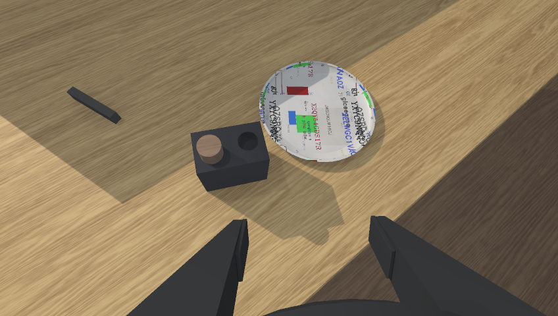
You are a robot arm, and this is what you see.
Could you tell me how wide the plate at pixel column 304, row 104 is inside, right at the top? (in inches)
5.8
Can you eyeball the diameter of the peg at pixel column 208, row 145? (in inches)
0.9
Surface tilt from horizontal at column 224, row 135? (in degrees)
0
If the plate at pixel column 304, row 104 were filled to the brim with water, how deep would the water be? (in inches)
0.3
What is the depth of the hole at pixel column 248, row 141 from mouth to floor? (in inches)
0.5
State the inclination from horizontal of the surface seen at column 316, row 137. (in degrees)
0
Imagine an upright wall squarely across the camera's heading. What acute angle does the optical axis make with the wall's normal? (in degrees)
67
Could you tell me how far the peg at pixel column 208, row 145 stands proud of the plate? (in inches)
0.7
